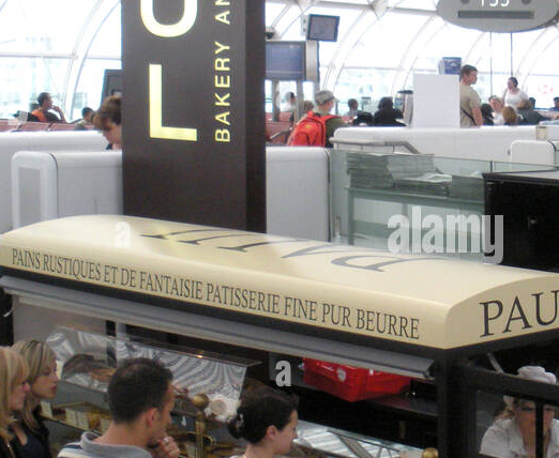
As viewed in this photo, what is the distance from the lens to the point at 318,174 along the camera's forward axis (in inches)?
326

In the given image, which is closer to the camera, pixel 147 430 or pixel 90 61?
pixel 147 430

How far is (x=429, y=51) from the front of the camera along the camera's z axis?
38886mm

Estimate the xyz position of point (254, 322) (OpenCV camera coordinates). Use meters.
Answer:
(-0.09, 0.33, 4.53)

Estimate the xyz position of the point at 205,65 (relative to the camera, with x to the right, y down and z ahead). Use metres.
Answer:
(-0.33, -0.73, 5.91)

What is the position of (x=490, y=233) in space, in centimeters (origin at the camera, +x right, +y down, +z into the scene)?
(87, 2, 529)

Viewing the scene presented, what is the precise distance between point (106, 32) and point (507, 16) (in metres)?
20.7

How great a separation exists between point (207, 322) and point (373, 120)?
10551 millimetres

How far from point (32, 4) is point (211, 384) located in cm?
2664

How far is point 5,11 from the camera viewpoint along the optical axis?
30.0 meters

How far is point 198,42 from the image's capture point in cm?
590

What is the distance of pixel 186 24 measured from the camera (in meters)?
5.94

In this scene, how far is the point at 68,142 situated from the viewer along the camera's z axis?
8830 mm

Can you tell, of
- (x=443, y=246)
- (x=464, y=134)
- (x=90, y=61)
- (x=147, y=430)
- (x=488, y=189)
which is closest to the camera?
(x=147, y=430)

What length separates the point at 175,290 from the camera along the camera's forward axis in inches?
191

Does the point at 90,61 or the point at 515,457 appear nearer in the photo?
the point at 515,457

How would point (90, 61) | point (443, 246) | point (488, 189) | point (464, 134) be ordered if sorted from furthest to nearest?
point (90, 61)
point (464, 134)
point (443, 246)
point (488, 189)

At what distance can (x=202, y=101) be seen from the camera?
5.97m

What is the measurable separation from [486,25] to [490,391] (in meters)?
10.1

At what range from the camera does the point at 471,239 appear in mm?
7671

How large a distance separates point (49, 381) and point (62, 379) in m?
1.47

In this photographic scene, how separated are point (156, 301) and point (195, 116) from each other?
1.31m

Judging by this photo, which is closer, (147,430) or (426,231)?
(147,430)
